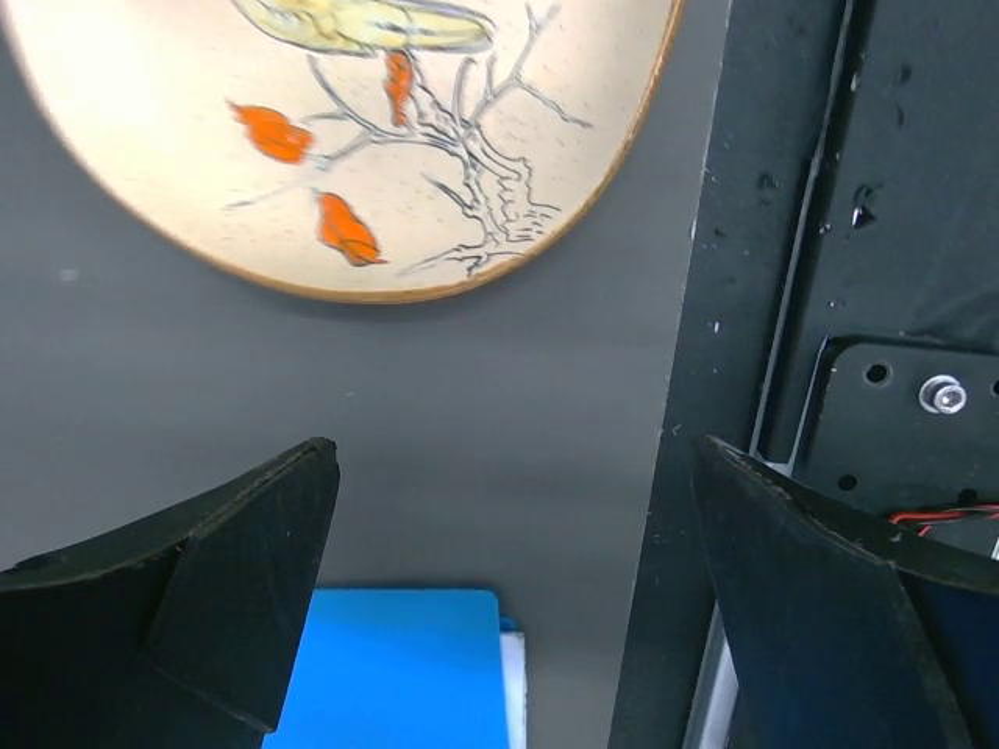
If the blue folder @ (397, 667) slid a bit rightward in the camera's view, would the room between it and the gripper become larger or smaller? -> Smaller
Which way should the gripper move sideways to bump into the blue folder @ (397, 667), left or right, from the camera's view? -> Left
